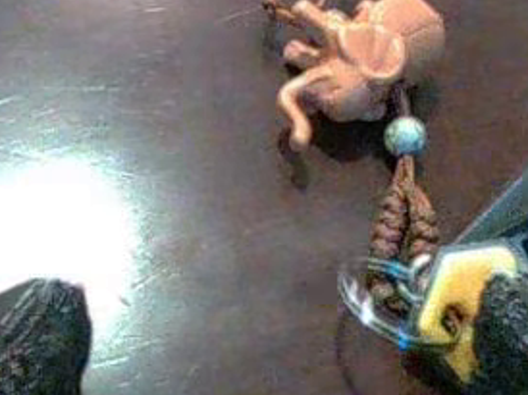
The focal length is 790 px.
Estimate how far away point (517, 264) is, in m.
0.109
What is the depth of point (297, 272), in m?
0.126
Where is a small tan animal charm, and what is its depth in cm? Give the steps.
Location: (378, 47)
Endpoints: (286, 62), (442, 22)
Size in pixels = sqrt((442 - 286)^2 + (62 - 22)^2) = 161 px
Actual size ≈ 2.8 cm
Distance = focal length * actual size / size in pixels = 790 * 2.8 / 161 = 13.7 cm
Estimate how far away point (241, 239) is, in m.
0.128
